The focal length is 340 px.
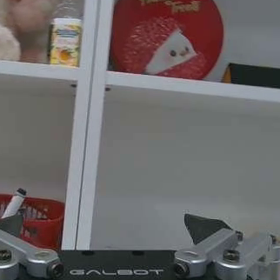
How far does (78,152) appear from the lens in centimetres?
45.9

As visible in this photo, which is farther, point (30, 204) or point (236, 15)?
point (236, 15)

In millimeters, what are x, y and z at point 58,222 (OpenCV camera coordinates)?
(-130, 132, 532)

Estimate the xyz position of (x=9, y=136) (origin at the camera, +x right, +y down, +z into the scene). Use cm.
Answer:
(-26.6, -0.6, 66.8)

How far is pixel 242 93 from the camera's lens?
0.492 m

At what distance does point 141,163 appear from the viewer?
0.719 m

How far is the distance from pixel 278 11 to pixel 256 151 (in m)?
0.293

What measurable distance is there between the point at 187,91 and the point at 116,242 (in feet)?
1.277

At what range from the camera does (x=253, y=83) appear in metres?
0.648

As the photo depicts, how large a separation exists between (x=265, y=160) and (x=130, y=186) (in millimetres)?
290

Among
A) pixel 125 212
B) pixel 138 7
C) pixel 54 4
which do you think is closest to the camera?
pixel 54 4

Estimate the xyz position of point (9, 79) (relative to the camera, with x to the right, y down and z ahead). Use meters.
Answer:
(-0.195, -0.091, 0.487)

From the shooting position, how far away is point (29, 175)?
26.59 inches

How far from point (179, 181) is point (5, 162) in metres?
0.364

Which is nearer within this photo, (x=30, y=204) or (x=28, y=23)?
(x=28, y=23)

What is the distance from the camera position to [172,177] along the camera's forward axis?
730mm

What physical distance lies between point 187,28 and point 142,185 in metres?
0.321

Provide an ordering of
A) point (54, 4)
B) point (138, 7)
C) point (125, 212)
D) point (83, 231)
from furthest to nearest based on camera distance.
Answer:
point (125, 212) > point (138, 7) > point (54, 4) > point (83, 231)

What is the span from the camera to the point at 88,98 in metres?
0.460

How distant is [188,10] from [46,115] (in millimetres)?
337

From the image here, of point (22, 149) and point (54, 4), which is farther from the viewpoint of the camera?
point (22, 149)

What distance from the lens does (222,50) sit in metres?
0.734

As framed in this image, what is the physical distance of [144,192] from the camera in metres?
0.722
